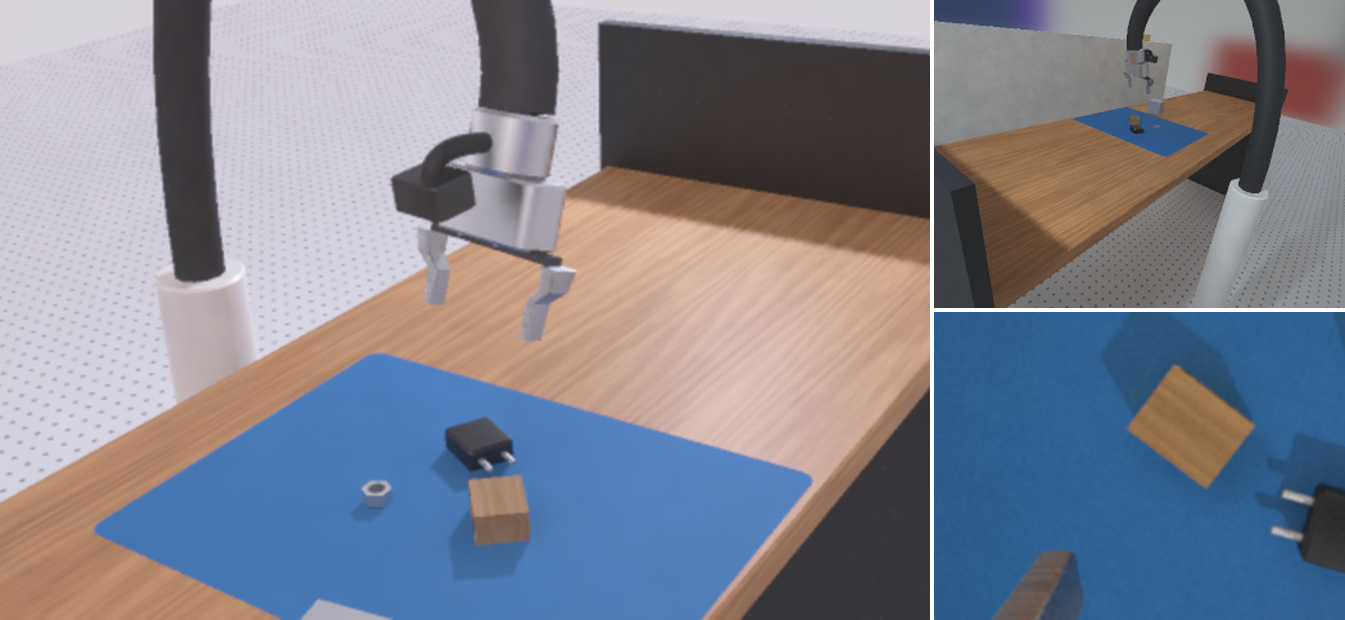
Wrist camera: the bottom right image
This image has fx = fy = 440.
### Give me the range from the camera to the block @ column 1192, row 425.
203 millimetres

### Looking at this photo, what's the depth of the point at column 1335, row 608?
222 millimetres

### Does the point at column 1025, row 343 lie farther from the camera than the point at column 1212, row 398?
yes

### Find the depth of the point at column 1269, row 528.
225 millimetres

